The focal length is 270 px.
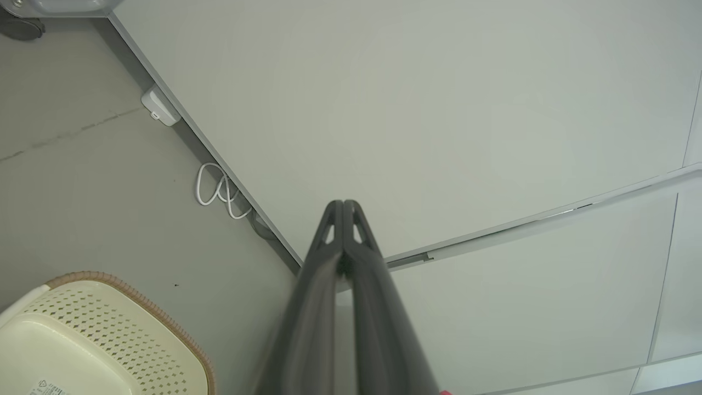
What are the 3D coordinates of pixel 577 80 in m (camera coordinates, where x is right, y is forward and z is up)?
(0.527, 0.605, 0.254)

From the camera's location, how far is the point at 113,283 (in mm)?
338

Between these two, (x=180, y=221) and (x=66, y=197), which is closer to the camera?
(x=66, y=197)

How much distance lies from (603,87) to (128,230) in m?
1.096

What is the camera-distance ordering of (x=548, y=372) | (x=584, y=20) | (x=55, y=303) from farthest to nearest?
(x=548, y=372)
(x=584, y=20)
(x=55, y=303)

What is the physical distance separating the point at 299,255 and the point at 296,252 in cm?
1.3

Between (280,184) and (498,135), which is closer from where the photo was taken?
(498,135)

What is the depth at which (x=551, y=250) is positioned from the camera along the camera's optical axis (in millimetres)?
872

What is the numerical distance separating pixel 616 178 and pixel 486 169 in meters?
0.376

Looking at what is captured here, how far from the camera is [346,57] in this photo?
60.2 cm

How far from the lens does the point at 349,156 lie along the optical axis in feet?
2.394

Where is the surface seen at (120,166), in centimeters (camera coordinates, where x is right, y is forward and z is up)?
(-48.7, 55.3, 4.8)

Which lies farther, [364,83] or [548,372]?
[548,372]

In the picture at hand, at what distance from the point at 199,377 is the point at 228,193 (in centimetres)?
51.8

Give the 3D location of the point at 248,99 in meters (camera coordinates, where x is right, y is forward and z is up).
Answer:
(-0.252, 0.659, 0.221)

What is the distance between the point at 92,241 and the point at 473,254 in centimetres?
98.6

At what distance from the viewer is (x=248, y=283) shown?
0.784 meters

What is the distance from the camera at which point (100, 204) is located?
0.491 meters

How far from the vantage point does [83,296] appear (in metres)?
0.341

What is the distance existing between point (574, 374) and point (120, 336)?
6.084 ft

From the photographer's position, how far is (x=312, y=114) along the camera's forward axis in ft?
2.209

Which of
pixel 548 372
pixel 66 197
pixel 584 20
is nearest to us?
pixel 66 197

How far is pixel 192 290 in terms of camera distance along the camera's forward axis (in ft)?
2.005
